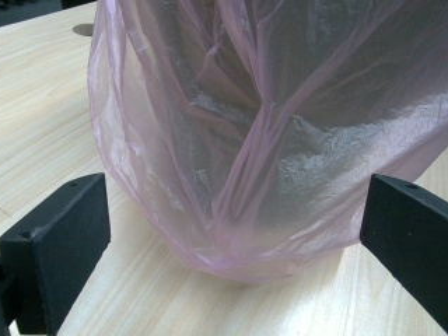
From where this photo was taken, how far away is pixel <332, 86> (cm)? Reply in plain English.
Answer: The photo places pixel <332, 86> at a depth of 12.7 cm.
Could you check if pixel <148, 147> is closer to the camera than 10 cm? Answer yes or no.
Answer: No.
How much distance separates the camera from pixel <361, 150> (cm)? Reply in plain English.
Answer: The camera sees pixel <361, 150> at a depth of 14.6 cm.
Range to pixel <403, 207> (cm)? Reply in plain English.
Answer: In this image, the depth of pixel <403, 207> is roughly 8.6 cm.
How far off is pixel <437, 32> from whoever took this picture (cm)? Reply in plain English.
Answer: The z-distance from the camera to pixel <437, 32> is 11.9 cm.
